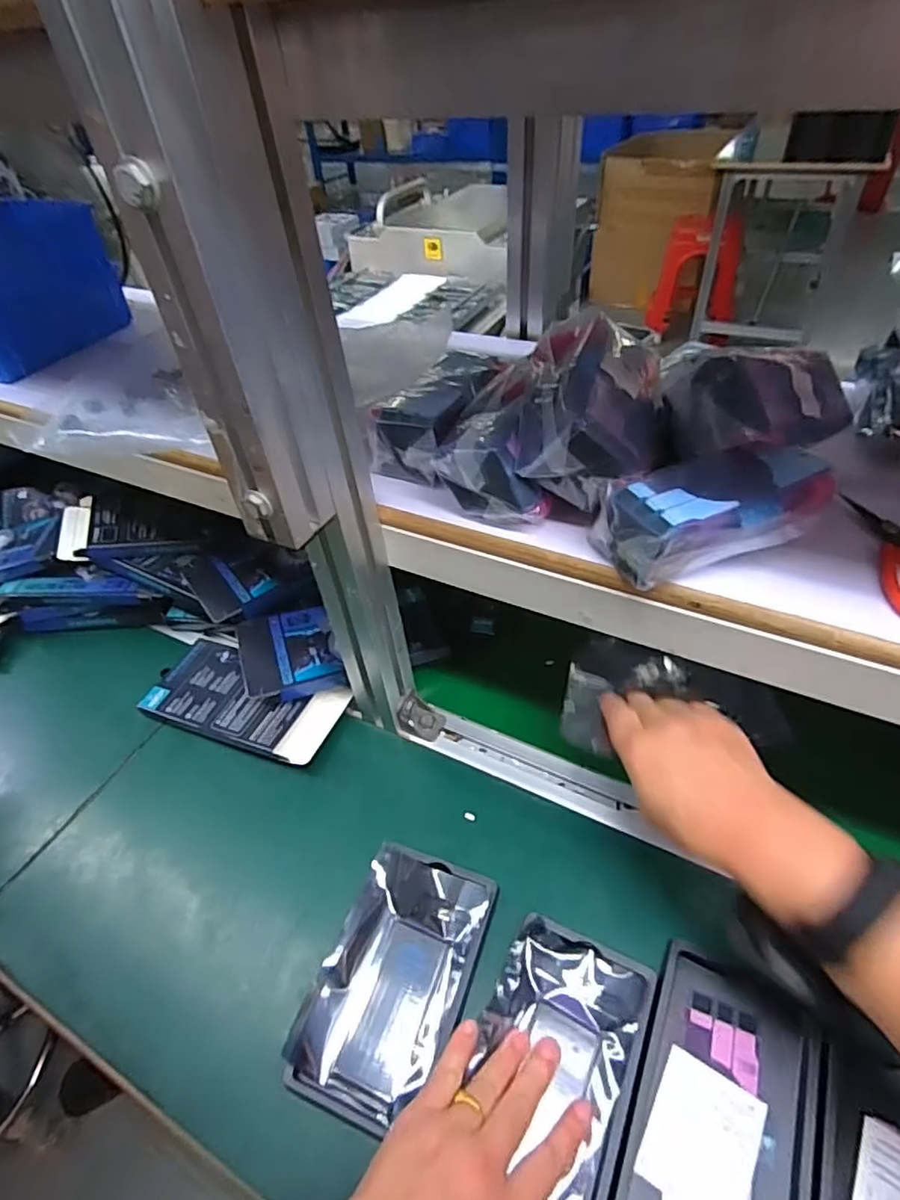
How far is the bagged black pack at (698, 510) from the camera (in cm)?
34.1
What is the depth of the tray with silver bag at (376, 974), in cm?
40.8
